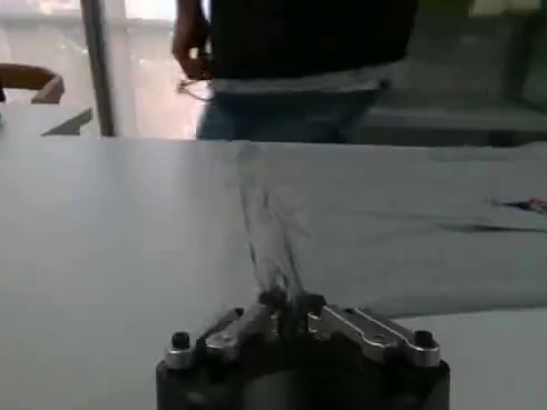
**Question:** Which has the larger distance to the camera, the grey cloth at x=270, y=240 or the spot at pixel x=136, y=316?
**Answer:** The grey cloth at x=270, y=240 is further.

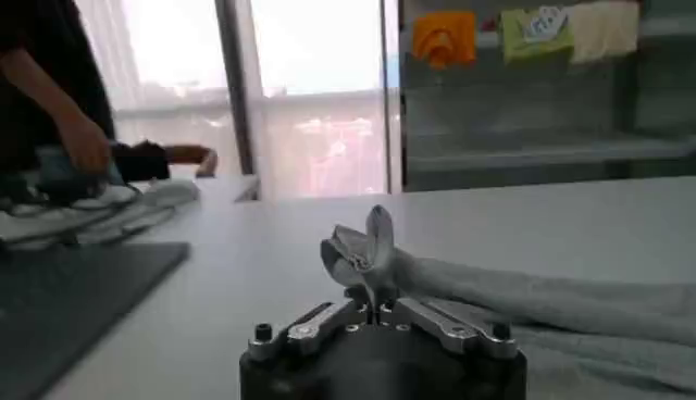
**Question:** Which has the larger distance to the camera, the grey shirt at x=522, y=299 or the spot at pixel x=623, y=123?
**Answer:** The spot at pixel x=623, y=123 is further.

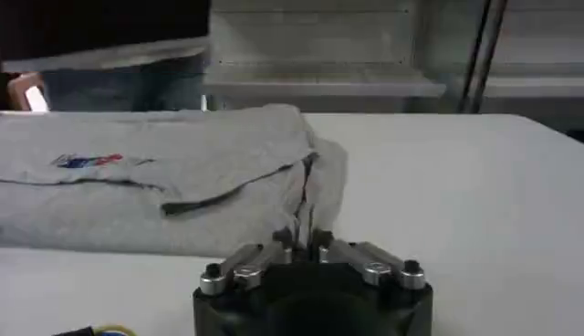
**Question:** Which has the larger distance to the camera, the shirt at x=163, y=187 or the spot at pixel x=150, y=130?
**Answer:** The spot at pixel x=150, y=130 is further.

